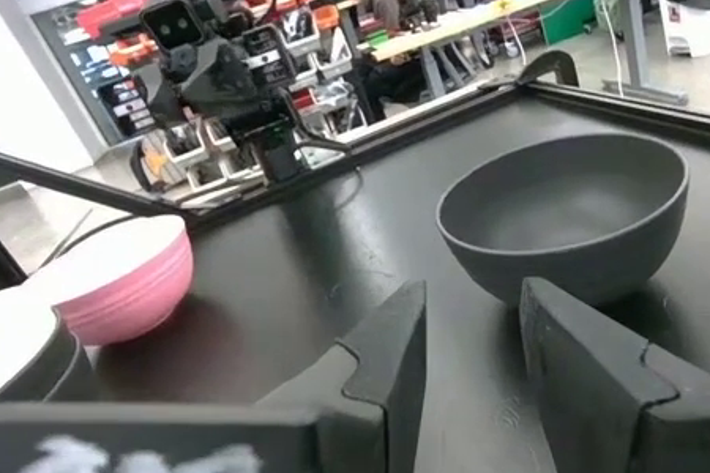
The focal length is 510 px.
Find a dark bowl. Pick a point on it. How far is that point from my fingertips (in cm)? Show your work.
Where the fingertips would meet: at (472, 299), depth ≈ 10.9 cm
Dark bowl: at (564, 215), depth ≈ 36.9 cm
Forward = object depth - fingertip depth = 36.9 - 10.9 = 26.0 cm
Right of the fingertips ≈ 9.1 cm
Down from the fingertips ≈ -1.6 cm
Straight-line distance = √(forward² + right² + down²) = √(26.0² + 9.1² + (-1.6)²) = 27.6 cm
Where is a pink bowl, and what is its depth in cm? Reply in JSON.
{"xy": [117, 281], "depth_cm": 41.4}
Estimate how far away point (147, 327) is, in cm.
45.6
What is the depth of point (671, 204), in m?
0.257
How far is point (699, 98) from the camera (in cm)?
266.7
